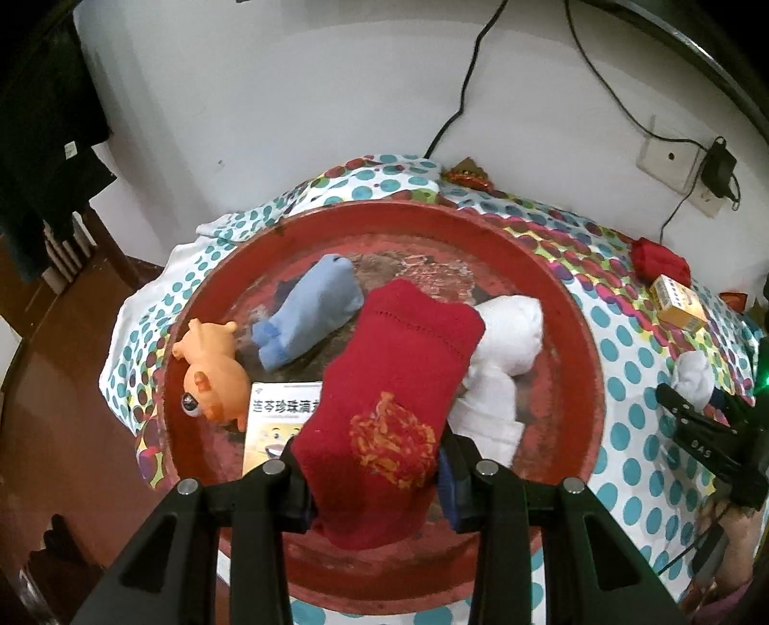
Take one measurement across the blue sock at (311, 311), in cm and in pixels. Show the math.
Real span: about 8.9 cm
Endpoints: (261, 362), (353, 270)
Span in the image = sqrt((353 - 261)^2 + (362 - 270)^2) = 130 px
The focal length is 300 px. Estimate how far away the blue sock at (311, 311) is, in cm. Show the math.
Depth = focal length * real span / span in the image = 300 * 8.9 / 130 = 20.5 cm
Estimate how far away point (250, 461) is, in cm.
14.6
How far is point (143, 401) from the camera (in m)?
0.319
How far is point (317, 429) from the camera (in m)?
0.082
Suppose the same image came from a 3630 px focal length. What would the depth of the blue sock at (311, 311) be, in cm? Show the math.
Depth = focal length * real span / span in the image = 3630 * 8.9 / 130 = 248.5 cm
